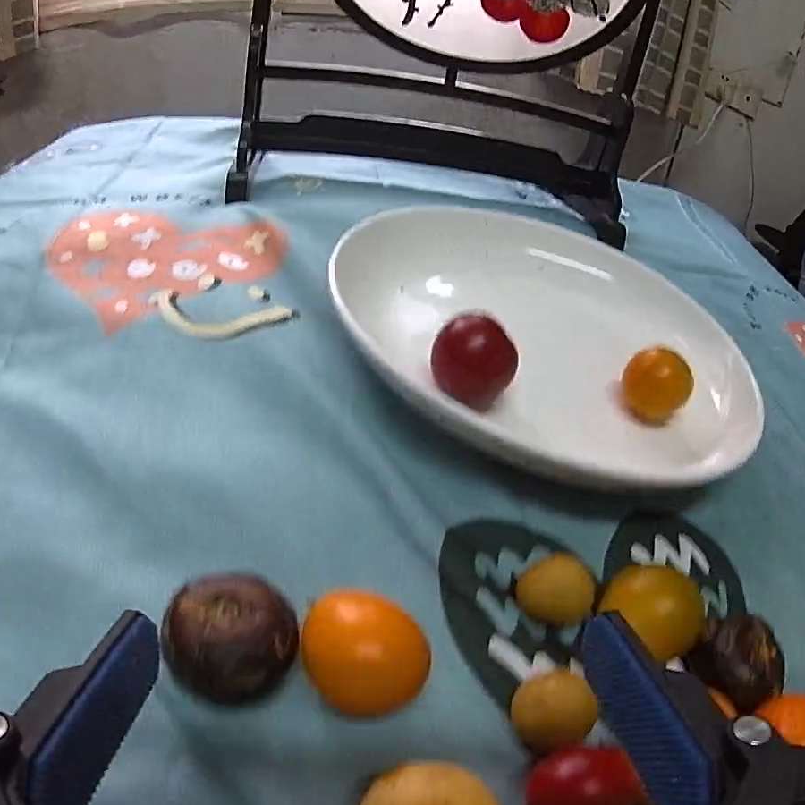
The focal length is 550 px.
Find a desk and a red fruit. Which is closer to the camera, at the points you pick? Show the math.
Desk: at (29, 466), depth ~ 19.2 cm
Red fruit: at (474, 360), depth ~ 22.6 cm
Comparison: 19.2 < 22.6
Closer to the camera: desk
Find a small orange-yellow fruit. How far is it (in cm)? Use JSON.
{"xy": [657, 383], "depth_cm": 25.0}
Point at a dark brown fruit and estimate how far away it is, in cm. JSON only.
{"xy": [231, 638], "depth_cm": 14.6}
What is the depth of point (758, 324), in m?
0.385
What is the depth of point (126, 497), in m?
0.192
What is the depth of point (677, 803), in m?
0.063
